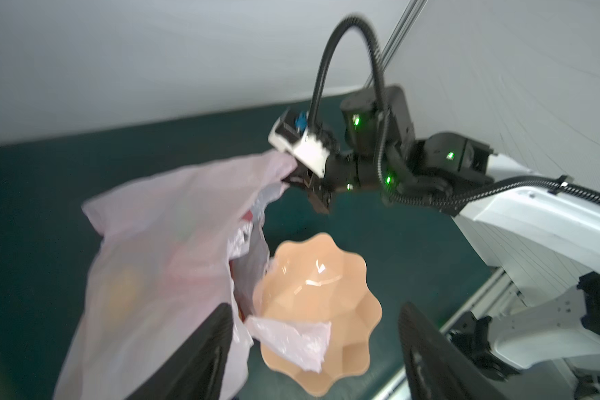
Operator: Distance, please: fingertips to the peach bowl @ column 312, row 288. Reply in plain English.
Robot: The peach bowl @ column 312, row 288 is located 42.4 cm from the end effector's fingertips.
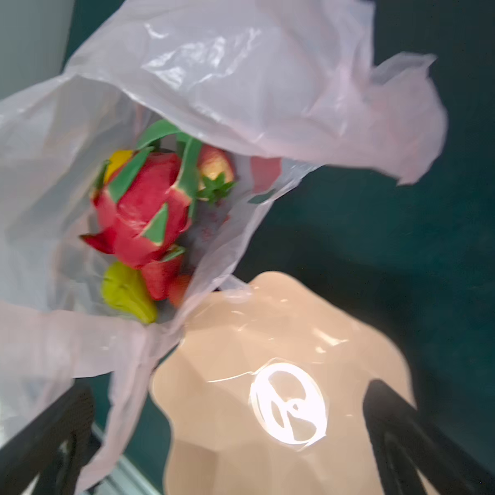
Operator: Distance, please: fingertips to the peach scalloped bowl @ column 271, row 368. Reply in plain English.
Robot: The peach scalloped bowl @ column 271, row 368 is located 22.0 cm from the end effector's fingertips.
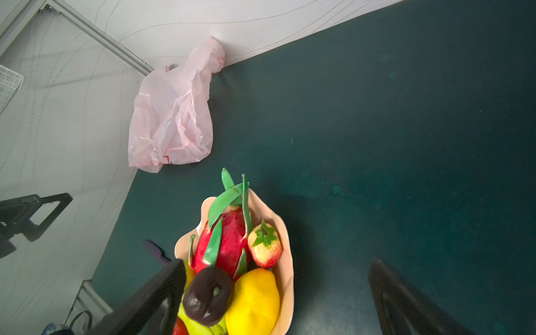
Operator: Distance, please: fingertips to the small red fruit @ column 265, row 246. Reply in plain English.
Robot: The small red fruit @ column 265, row 246 is located 18.2 cm from the end effector's fingertips.
